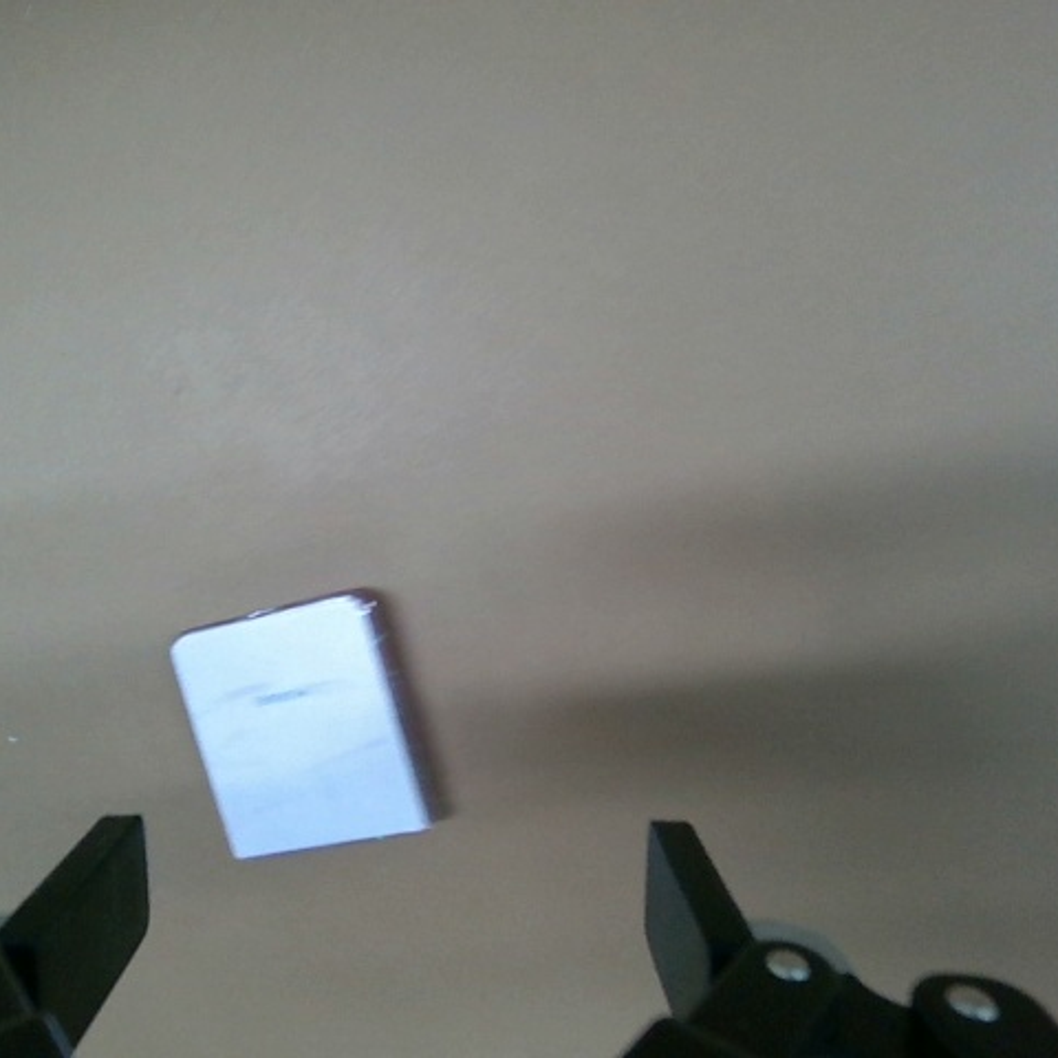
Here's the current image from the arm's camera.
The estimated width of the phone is 0.081 m.
